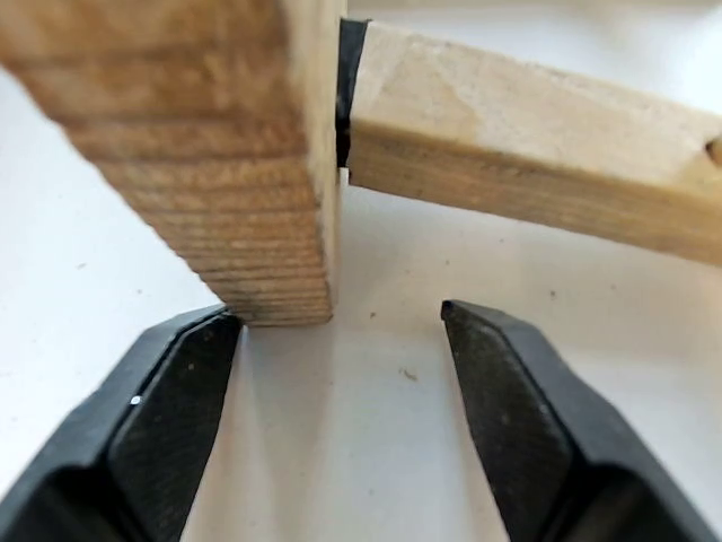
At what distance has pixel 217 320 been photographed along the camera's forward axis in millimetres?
80

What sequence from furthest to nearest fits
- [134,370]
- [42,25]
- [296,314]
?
1. [296,314]
2. [134,370]
3. [42,25]

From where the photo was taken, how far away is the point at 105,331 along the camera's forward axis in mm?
100

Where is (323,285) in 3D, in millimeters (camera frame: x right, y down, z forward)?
(-6, -1, 73)

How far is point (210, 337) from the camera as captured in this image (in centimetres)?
7.8

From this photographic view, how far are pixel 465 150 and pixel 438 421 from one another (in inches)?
2.73

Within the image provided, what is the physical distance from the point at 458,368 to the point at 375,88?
0.065 m

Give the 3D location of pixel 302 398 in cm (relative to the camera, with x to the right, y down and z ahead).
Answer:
(-1.4, 3.0, 9.5)

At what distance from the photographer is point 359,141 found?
0.072m

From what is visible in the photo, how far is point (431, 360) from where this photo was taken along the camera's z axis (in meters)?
0.101

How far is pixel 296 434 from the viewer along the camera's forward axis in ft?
0.301

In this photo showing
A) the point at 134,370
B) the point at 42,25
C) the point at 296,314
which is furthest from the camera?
the point at 296,314

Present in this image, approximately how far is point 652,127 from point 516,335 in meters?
0.055

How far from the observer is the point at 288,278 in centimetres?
6.9

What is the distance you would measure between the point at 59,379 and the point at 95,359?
10mm

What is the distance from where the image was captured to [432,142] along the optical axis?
0.070m

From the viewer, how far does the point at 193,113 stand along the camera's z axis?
35mm

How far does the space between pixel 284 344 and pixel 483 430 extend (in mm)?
57

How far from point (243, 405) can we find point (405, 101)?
84 millimetres

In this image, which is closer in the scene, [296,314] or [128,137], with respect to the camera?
[128,137]

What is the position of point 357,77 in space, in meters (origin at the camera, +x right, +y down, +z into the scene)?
(0.001, -0.042, 0.068)

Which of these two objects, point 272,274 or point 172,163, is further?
point 272,274

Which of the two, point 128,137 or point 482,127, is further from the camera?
point 482,127
